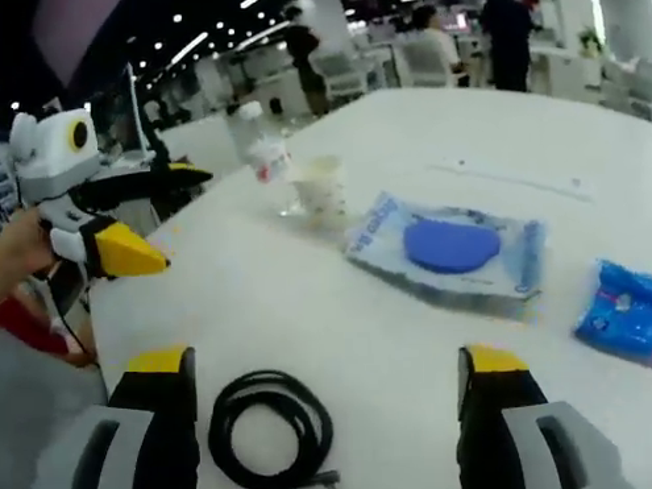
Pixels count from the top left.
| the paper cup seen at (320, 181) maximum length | 8.9 centimeters |
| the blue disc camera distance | 26.4 centimeters |
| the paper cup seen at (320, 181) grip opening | 5.6 centimeters |
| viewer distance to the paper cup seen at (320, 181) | 31.6 centimeters |
